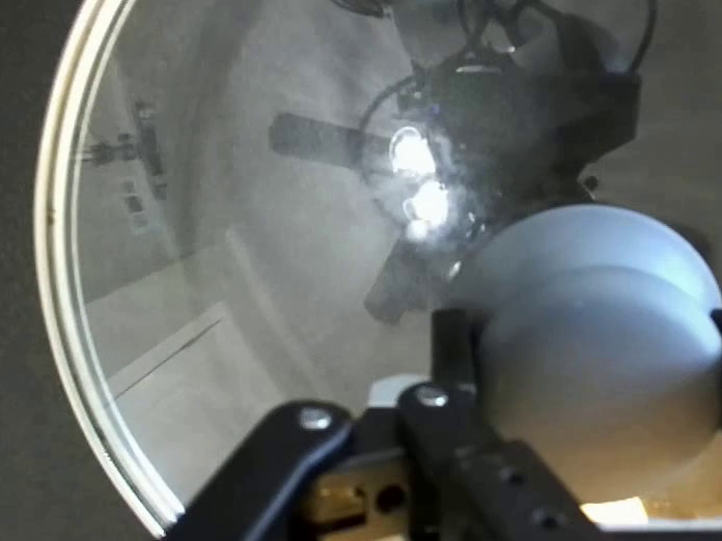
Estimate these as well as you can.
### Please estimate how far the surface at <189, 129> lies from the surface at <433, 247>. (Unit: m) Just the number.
0.091

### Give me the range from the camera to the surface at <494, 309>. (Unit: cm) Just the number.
15.7

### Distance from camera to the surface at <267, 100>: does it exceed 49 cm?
No

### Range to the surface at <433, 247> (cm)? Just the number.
27.4

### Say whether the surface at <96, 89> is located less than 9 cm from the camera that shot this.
No

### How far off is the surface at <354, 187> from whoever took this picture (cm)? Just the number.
27.1

